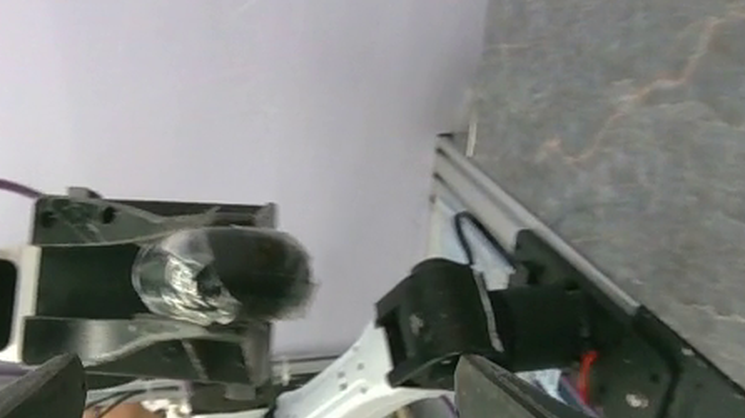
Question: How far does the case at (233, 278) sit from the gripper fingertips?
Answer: The case at (233, 278) is located 2.3cm from the end effector's fingertips.

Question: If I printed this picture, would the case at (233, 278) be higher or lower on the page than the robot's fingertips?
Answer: In the picture, the case at (233, 278) appears higher than the robot's fingertips.

